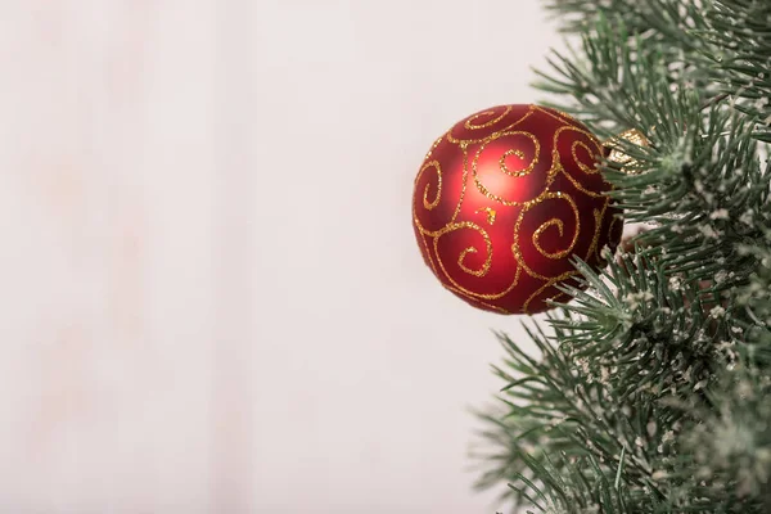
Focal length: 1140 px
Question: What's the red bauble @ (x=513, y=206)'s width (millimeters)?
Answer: About 60 mm.

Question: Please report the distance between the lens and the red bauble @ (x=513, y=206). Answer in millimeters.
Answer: About 323 mm.

